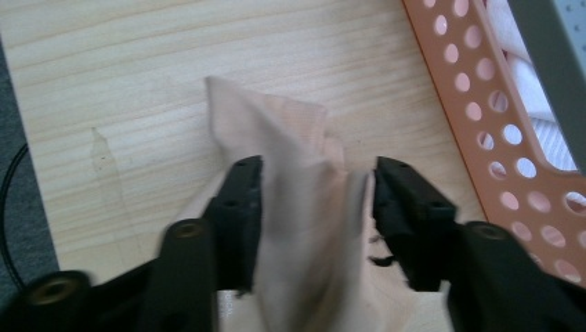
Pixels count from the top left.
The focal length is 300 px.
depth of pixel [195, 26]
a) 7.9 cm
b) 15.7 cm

b)

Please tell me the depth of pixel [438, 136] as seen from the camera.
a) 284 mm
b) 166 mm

b)

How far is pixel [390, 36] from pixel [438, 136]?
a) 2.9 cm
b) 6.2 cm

b)

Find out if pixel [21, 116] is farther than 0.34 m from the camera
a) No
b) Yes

a)

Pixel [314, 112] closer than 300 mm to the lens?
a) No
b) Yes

b)

